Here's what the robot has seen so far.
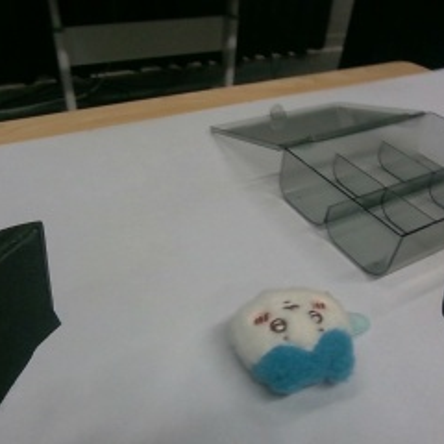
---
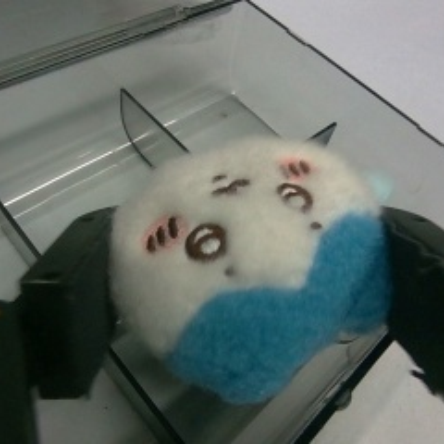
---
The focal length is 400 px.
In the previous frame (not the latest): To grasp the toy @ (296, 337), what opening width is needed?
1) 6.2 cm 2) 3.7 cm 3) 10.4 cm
1

